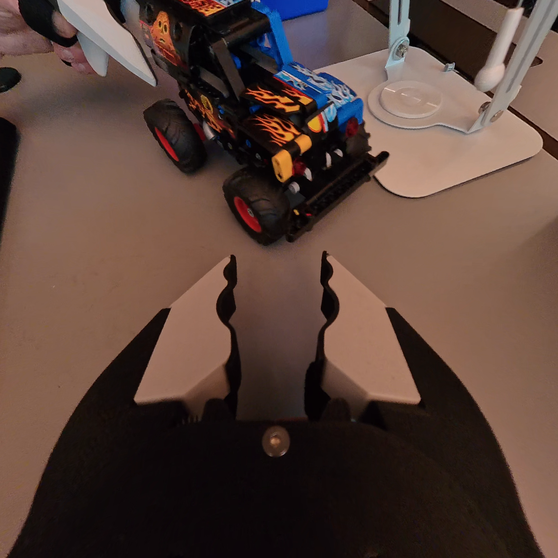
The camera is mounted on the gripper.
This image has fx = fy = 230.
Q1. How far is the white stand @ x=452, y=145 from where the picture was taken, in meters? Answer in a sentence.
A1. The estimated depth of the white stand @ x=452, y=145 from the camera is 0.227 m.

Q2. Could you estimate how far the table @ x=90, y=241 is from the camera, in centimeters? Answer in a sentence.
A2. From the lens, the table @ x=90, y=241 is about 20.6 cm away.

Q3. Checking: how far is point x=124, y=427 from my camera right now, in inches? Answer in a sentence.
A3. The distance from the camera to point x=124, y=427 is 2.2 in.

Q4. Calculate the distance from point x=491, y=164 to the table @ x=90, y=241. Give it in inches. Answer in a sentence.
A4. The distance of point x=491, y=164 from the table @ x=90, y=241 is about 14.5 in.

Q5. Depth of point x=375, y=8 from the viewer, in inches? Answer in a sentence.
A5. Point x=375, y=8 appears at a camera distance of 14.5 in.

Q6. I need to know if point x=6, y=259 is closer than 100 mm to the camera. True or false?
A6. false

